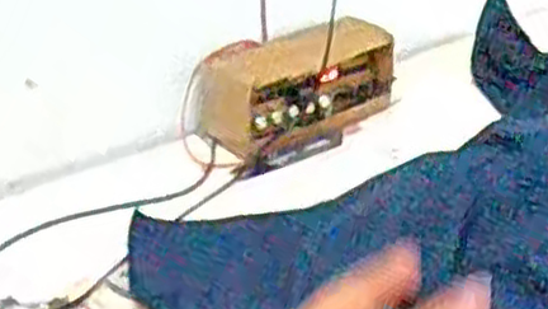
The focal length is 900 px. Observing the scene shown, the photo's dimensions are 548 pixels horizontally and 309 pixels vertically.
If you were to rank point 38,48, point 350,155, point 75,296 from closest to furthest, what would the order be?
1. point 75,296
2. point 38,48
3. point 350,155

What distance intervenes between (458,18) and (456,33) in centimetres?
2.6

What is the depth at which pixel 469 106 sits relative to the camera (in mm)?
903

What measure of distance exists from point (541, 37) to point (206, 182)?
0.457 meters

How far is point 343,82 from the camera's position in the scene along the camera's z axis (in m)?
0.841

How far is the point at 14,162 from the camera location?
779 millimetres

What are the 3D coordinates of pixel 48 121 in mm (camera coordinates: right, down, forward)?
(-191, -28, 784)

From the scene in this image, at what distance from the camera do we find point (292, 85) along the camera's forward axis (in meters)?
0.806

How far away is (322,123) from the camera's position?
2.734 ft

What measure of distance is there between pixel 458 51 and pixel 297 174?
0.286m

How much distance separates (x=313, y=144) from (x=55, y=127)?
0.739 ft

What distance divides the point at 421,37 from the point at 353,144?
0.673 ft

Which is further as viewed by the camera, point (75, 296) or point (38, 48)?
point (38, 48)

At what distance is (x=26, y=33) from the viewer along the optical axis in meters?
0.710

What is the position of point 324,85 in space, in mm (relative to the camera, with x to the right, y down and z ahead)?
(46, -63, 829)

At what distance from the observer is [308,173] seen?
0.792 metres

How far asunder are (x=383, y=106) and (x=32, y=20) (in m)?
0.335

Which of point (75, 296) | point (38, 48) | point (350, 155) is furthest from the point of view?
point (350, 155)

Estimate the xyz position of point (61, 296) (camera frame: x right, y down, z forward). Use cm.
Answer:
(-14.8, 10.0, 64.0)

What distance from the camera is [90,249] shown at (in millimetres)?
723

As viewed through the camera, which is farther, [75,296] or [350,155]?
[350,155]

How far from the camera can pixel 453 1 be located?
1016mm
